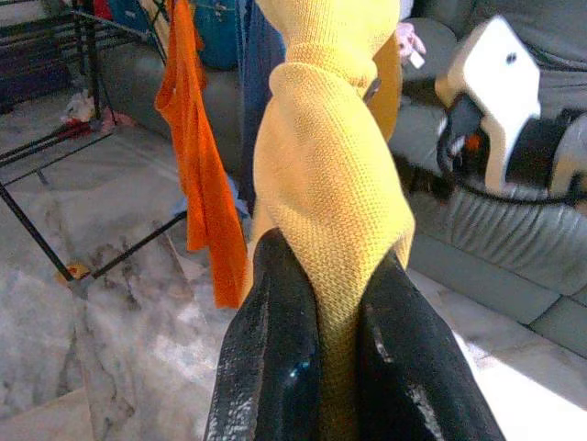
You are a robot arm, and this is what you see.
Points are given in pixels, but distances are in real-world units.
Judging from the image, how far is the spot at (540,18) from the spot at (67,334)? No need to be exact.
About 56 inches.

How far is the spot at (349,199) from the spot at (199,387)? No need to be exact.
Approximately 36 inches.

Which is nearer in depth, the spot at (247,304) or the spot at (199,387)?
Should be the spot at (247,304).

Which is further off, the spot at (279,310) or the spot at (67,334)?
The spot at (67,334) lies farther out.

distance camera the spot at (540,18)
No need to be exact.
Roughly 36 inches from the viewpoint.

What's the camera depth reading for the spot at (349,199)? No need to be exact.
It's roughly 3 inches from the lens.

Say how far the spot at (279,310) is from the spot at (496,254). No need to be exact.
About 35 inches.

